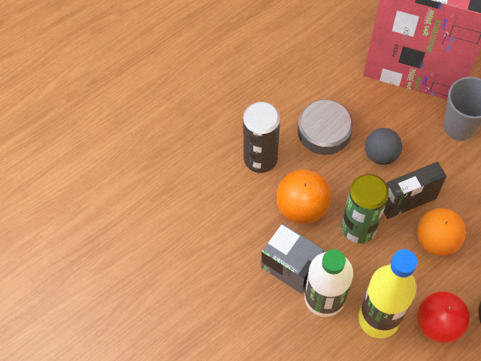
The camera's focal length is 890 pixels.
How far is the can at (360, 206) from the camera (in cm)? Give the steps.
True span ≈ 5.2 cm
Opposite edges: (346, 202), (382, 214)
Span in the image = √((382 − 346)² + (214 − 202)²) = 38 px
Depth = focal length × true span / span in the image = 890 × 5.2 / 38 = 121.8 cm
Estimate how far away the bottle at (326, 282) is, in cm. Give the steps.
True span ≈ 5.7 cm
Opposite edges: (307, 277), (349, 288)
Span in the image = √((349 − 307)² + (288 − 277)²) = 43 px
Depth = focal length × true span / span in the image = 890 × 5.7 / 43 = 118.0 cm
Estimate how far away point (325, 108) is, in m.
1.389
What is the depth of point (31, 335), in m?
1.270
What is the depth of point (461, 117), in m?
1.326
